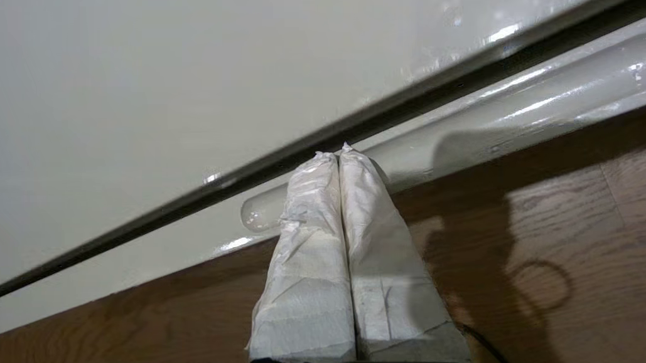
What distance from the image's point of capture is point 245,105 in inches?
8.18

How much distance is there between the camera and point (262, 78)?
202 mm

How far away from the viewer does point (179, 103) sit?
8.63 inches

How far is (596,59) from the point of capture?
156mm

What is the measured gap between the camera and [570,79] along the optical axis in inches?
6.26

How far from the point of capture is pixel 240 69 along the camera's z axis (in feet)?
0.673

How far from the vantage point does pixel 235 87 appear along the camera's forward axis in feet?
0.681

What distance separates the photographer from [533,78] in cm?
16.1
